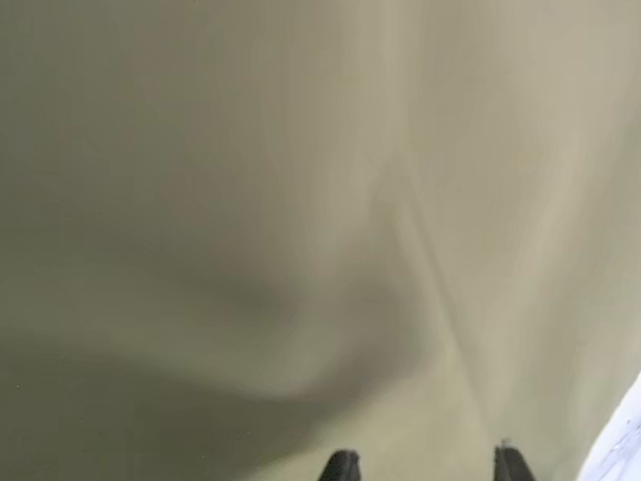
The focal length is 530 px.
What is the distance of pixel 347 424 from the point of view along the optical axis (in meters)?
0.12

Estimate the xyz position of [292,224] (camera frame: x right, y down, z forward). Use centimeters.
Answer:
(-0.4, -0.3, 9.7)

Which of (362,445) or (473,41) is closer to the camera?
(473,41)

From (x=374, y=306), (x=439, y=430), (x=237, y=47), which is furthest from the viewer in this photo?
(x=439, y=430)

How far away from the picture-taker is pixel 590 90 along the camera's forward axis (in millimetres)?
113

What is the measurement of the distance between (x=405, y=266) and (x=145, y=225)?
0.168 ft

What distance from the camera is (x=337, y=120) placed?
0.09 m

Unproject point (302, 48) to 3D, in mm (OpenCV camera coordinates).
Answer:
(-2, -29, 83)

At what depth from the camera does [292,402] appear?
0.11 metres

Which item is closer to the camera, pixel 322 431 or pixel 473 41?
pixel 473 41

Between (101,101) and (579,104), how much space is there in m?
0.10

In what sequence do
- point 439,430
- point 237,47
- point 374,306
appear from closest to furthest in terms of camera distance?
point 237,47 < point 374,306 < point 439,430

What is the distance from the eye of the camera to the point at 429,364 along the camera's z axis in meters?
0.12

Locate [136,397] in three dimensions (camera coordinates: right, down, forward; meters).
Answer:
(-0.028, 0.023, 0.095)

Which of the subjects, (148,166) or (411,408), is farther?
(411,408)

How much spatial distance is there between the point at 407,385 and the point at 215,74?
79 mm

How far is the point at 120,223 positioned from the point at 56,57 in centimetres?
2.3

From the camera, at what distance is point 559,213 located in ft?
0.41

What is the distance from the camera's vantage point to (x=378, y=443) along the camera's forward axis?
0.13 m

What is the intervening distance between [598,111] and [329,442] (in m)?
0.09

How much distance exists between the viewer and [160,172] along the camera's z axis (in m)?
0.08

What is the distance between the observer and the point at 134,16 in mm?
71
